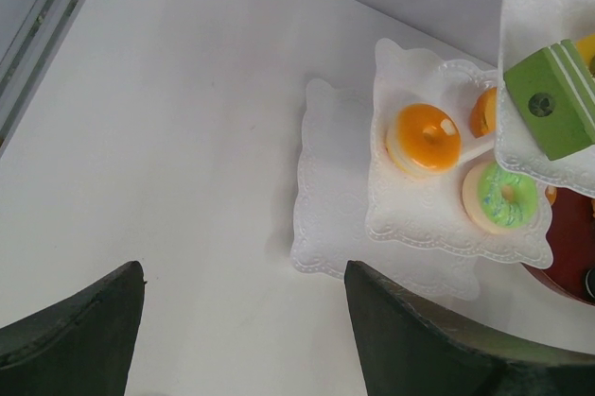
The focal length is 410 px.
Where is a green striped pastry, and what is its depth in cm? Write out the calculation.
Pixel: (568, 116)
Edge pixels: (533, 53), (585, 147)
Size in pixels = √((585 − 533)² + (147 − 53)²) = 107 px
Real size ≈ 6.4 cm
Depth = focal length × real size ÷ size in pixels = 410 × 6.4 ÷ 107 = 24.5 cm
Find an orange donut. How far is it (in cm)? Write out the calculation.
Pixel: (423, 137)
Edge pixels: (394, 122), (456, 162)
Size in pixels = √((456 − 394)² + (162 − 122)²) = 74 px
Real size ≈ 6.4 cm
Depth = focal length × real size ÷ size in pixels = 410 × 6.4 ÷ 74 = 35.5 cm
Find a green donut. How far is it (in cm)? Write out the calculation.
Pixel: (507, 189)
Edge pixels: (478, 186), (537, 211)
Size in pixels = √((537 − 478)² + (211 − 186)²) = 64 px
Real size ≈ 6.1 cm
Depth = focal length × real size ÷ size in pixels = 410 × 6.1 ÷ 64 = 39.1 cm
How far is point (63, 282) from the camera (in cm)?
40.8
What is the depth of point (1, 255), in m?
0.401
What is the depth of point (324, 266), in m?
0.465
